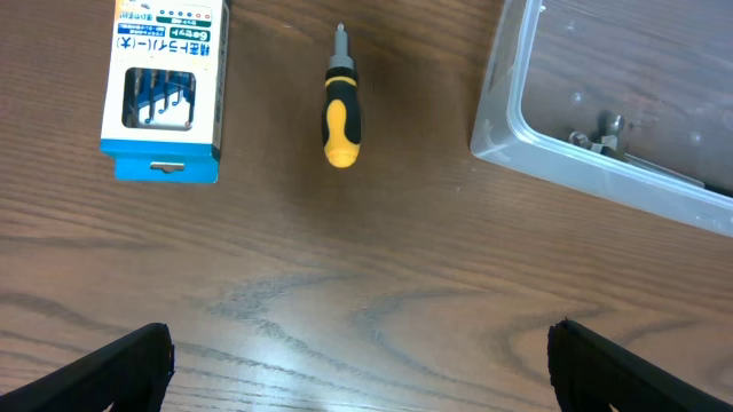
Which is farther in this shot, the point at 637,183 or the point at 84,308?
the point at 84,308

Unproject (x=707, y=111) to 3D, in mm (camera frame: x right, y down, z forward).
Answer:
(313, -88, 342)

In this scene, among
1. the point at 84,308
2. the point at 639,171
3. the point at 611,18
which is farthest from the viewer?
the point at 611,18

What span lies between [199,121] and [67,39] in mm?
130

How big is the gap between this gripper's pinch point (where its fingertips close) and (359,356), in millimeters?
209

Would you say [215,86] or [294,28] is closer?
[215,86]

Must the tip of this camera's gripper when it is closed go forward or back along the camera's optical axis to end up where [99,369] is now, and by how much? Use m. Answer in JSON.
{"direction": "back", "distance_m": 0.026}

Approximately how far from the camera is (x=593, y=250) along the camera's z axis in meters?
0.318

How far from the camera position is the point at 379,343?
29.0 centimetres

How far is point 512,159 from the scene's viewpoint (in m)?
0.286

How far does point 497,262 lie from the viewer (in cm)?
30.7

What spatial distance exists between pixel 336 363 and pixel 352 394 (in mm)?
27

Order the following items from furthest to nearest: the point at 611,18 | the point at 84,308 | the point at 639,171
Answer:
the point at 611,18
the point at 84,308
the point at 639,171

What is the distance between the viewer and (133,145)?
0.850ft

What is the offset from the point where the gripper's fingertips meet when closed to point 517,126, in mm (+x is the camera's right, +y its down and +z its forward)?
(86, -80, 119)

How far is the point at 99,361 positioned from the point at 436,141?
0.275m

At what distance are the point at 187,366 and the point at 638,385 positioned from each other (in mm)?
290

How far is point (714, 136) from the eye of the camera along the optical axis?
1.118ft

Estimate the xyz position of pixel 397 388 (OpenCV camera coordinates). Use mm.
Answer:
(22, 142, 289)

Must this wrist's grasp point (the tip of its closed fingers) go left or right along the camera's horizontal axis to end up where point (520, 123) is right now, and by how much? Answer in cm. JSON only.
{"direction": "right", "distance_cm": 8.8}

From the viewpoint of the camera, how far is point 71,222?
27.2 centimetres

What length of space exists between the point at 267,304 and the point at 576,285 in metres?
0.256

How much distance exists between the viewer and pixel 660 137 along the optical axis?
334mm

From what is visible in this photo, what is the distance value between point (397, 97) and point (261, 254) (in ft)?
0.550

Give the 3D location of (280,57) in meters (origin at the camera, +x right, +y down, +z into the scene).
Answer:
(-0.073, -0.121, 0.300)

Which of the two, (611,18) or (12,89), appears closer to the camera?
(12,89)

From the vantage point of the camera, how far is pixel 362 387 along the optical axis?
0.286 meters
